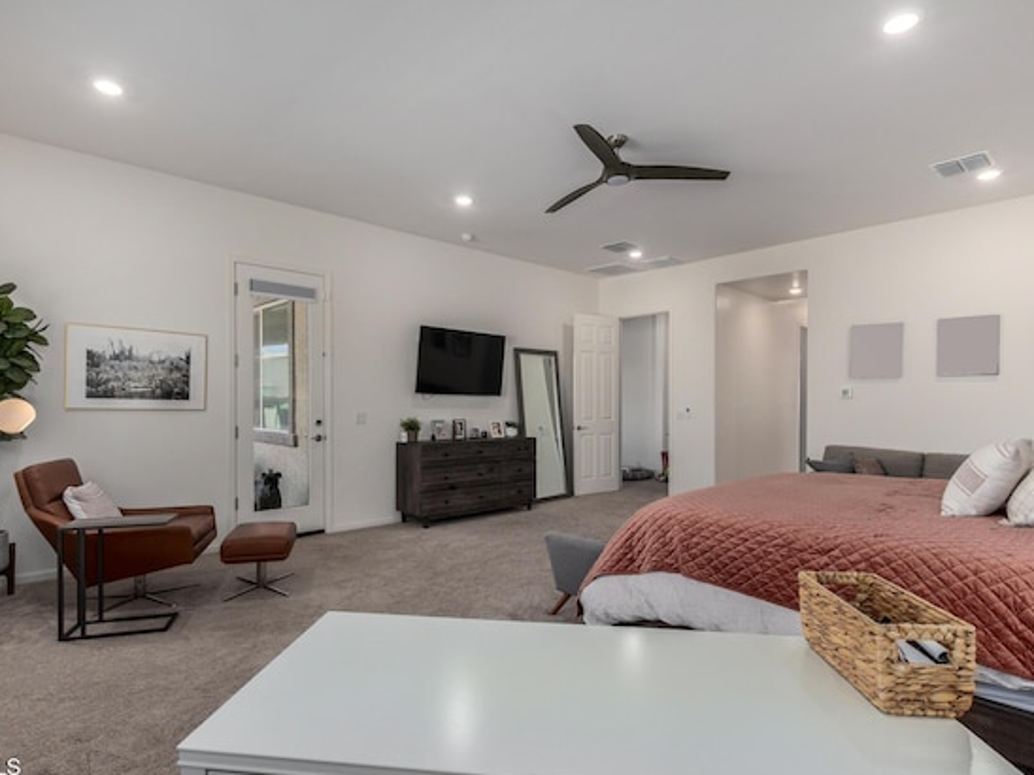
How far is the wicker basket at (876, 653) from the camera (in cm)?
90.6
